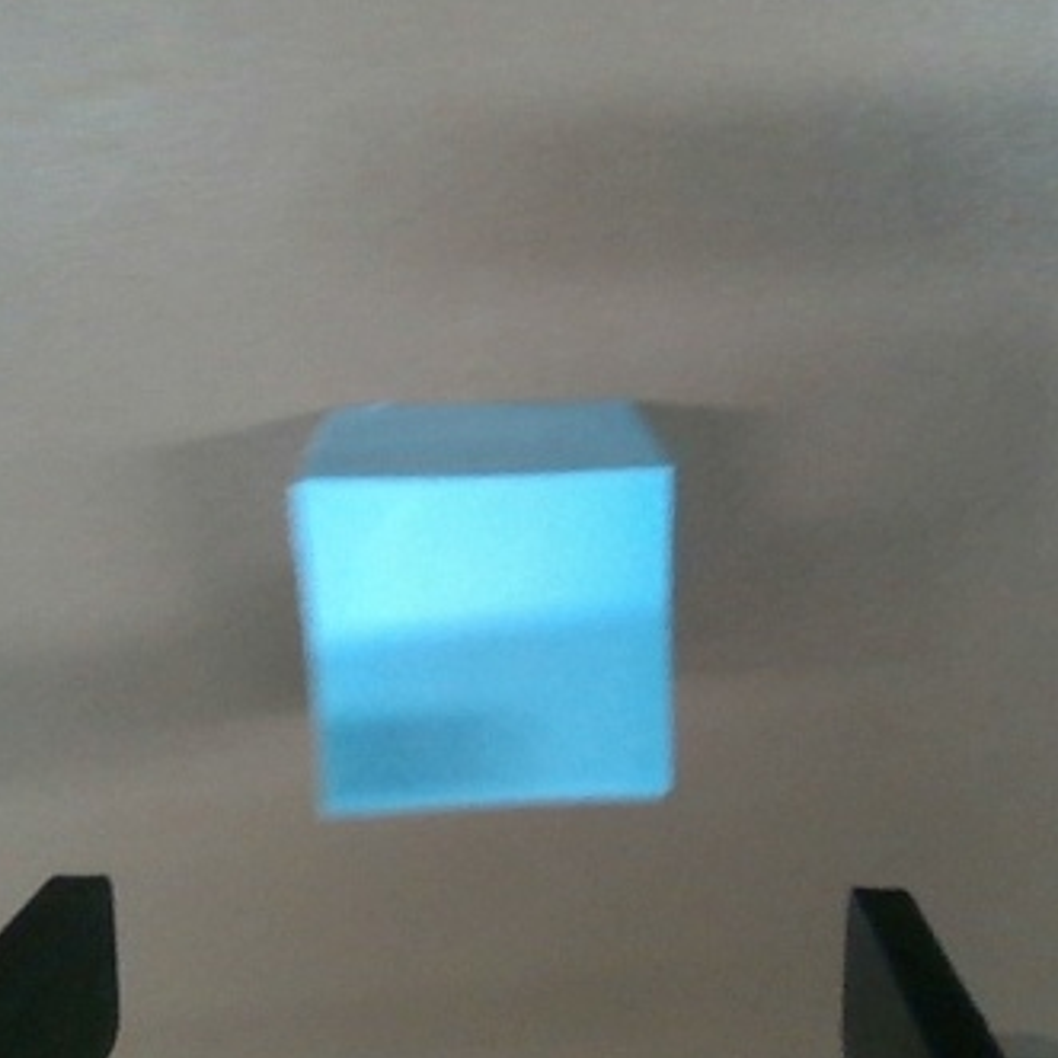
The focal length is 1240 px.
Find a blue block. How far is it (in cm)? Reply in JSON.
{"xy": [487, 615], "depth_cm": 20.9}
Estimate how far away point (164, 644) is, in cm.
26.3
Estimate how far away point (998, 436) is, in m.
0.269
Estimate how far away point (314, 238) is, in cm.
24.5
